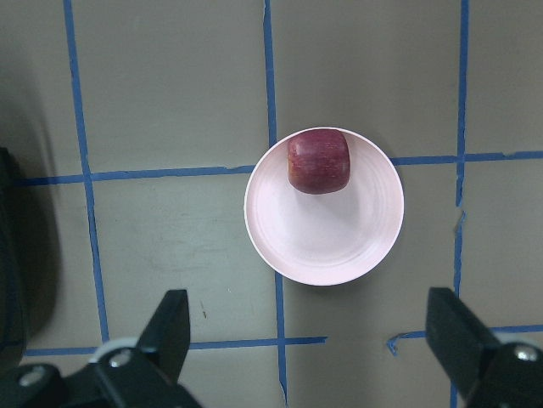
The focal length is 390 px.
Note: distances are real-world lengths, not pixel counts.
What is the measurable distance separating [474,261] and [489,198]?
84mm

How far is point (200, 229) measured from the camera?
507mm

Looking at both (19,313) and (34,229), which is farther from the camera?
(34,229)

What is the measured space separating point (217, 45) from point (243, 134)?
11.2 centimetres

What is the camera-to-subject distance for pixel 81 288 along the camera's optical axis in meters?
0.512

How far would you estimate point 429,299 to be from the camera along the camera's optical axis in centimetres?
13.5

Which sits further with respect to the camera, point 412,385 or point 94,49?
point 412,385

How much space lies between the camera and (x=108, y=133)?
49.2 cm

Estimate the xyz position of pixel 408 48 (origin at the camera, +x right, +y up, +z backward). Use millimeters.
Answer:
(164, 190, -482)

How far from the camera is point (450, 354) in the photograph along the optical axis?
0.121 meters

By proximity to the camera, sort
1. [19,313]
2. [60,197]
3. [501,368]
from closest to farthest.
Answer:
[501,368] < [19,313] < [60,197]

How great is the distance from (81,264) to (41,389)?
18.33 inches

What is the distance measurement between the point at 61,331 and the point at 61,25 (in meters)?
0.389

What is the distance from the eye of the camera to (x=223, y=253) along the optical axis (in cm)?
51.0

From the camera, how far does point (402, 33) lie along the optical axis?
479 mm

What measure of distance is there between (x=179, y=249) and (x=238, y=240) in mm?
78

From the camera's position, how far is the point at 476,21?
48.0cm

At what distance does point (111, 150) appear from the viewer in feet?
1.621

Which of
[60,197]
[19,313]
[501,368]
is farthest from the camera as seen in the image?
[60,197]

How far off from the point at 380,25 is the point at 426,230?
0.867 feet

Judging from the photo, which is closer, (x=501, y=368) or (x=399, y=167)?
(x=501, y=368)

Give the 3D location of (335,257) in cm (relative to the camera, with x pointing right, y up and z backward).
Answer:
(7.7, -7.0, -50.2)

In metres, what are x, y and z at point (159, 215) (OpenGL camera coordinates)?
(-0.148, -0.016, -0.504)
